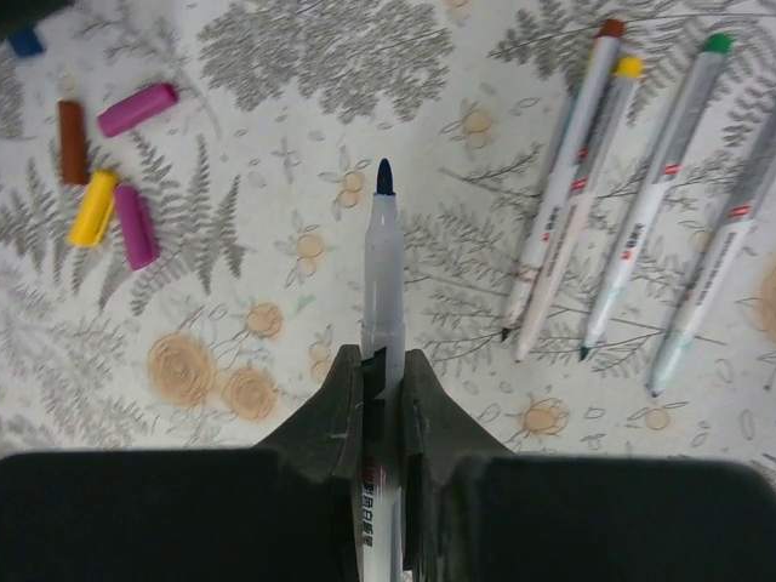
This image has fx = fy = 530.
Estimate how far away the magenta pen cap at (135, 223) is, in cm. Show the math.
Real span ≈ 4.1 cm
Endpoints: (126, 185), (145, 265)
Apparent span = √((145 - 126)² + (265 - 185)²) = 82 px
Distance from the camera = focal length × real span / apparent span = 530 × 4.1 / 82 = 26.5 cm
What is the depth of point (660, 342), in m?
0.220
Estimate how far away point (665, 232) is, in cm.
21.4
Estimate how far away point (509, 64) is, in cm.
22.0
